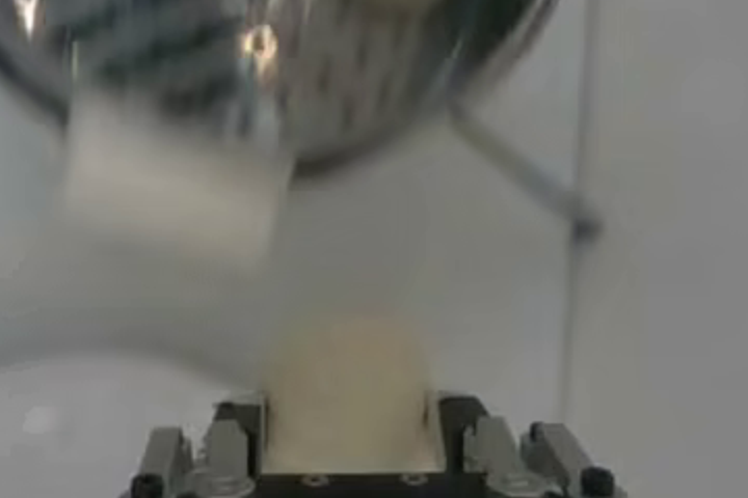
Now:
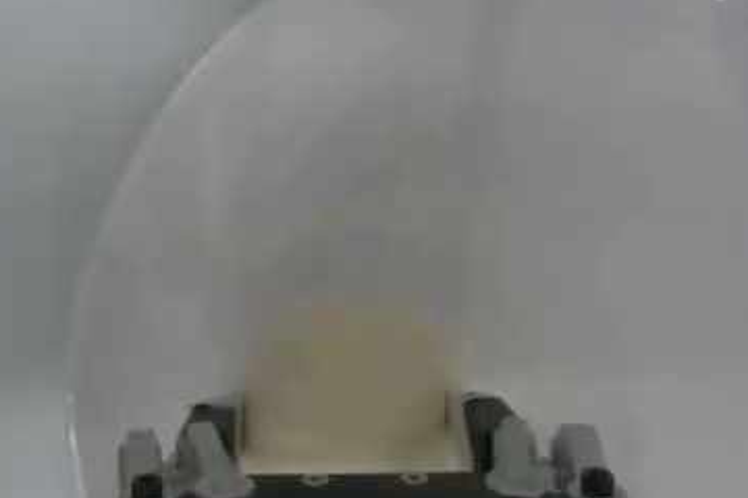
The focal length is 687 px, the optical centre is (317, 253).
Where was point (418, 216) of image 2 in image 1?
[42, 471]
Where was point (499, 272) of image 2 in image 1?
out of view
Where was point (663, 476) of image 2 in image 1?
out of view
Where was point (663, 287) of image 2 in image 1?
out of view
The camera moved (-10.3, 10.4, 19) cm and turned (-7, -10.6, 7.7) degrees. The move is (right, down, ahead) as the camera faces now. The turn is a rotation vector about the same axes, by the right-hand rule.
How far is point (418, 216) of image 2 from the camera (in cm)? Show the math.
Same point in image 1: (42, 471)
Lens distortion: small
Without the rotation = (42, 471) rotated by (7, 10.6, -7.7) degrees = (210, 397)
Shift in x = 210 - 418 = -208 px
Pixels from centre = 210 - 317 = -107 px
Depth = (focal length × move right - pixels from centre × move ahead) / shift = (687 × (-10.3) - (-107) × 19) / (-208) = (-7076.1 - (-2033)) / (-208) = -5043.1 / (-208) = 24.2 cm
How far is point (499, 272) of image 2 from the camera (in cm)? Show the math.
Same point in image 1: out of view, so can't triangulate
Estimated depth ≈ 24.2 cm
